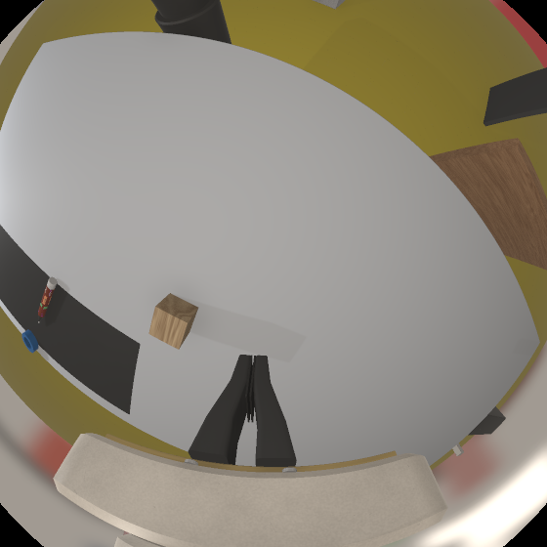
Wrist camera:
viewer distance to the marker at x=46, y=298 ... 9.1 inches
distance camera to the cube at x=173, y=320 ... 8.2 inches
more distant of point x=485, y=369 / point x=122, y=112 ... point x=485, y=369
